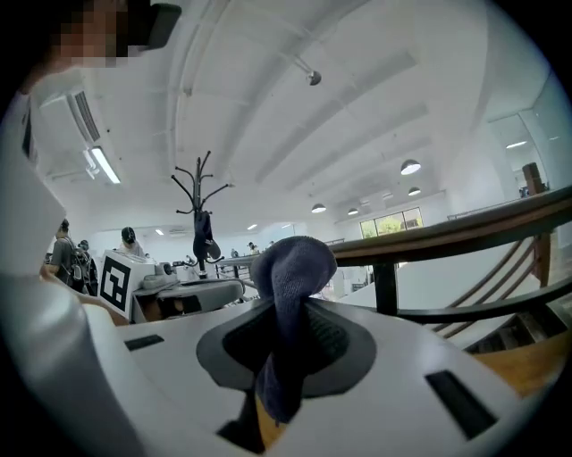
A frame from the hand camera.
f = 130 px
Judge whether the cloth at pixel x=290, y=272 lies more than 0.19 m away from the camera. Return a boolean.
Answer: False
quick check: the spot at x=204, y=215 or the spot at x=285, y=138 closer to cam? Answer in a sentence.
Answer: The spot at x=204, y=215 is closer.
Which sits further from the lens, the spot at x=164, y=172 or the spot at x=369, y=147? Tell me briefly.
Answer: Farther: the spot at x=369, y=147
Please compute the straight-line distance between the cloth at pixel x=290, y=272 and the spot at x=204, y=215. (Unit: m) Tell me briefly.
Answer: roughly 0.83 m
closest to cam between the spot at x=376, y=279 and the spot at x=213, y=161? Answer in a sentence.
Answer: That would be the spot at x=376, y=279.
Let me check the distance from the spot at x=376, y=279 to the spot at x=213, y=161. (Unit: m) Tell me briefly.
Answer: Best guess: 5.00 m.
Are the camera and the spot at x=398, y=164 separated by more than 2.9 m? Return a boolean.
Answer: True
